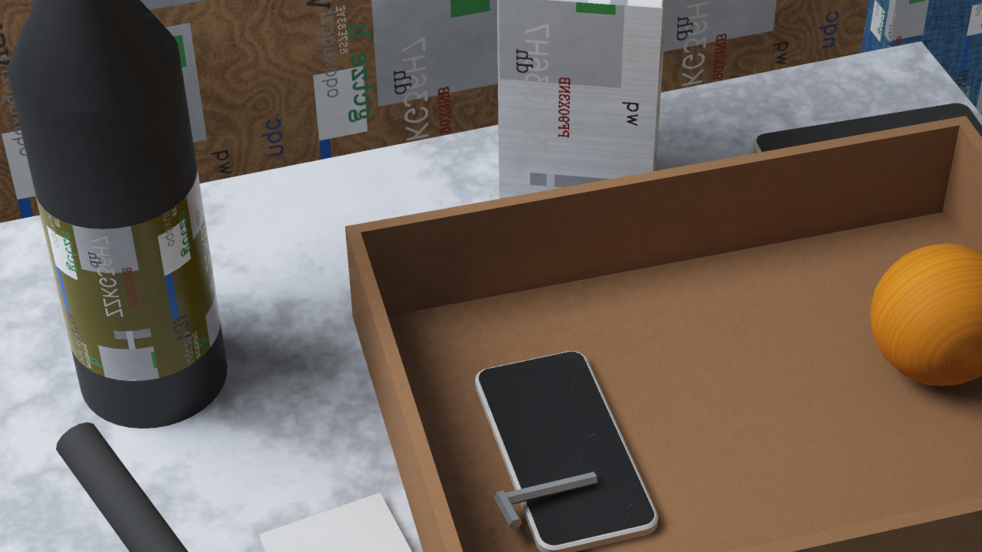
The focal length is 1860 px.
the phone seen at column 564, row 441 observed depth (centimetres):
106.4
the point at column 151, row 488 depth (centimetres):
105.6
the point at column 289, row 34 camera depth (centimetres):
132.4
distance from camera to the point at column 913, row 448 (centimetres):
106.8
